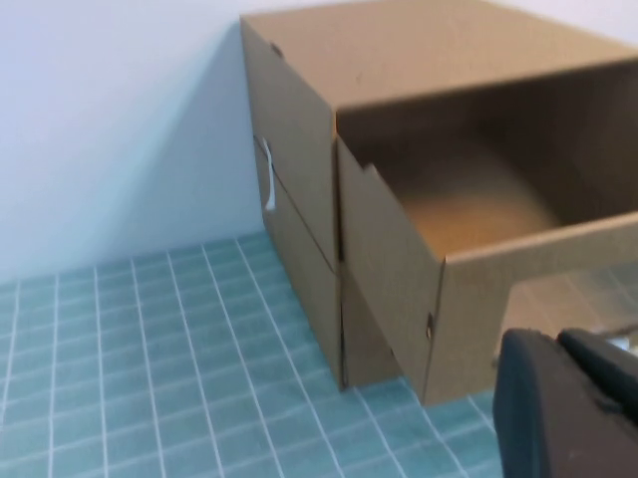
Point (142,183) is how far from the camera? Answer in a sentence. The camera sees point (142,183) at a depth of 76 centimeters.
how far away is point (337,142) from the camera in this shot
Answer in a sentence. The range from the camera to point (337,142) is 44 centimeters.
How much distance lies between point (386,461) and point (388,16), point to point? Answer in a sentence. Measured in 3D, the distance from point (386,461) to point (388,16) is 45 centimeters.
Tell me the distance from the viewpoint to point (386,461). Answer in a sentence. Point (386,461) has a depth from the camera of 52 centimeters.
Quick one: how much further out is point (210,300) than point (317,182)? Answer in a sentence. The additional distance from the camera to point (210,300), beyond point (317,182), is 22 centimeters.
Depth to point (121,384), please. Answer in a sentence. Point (121,384) is at a depth of 62 centimeters.
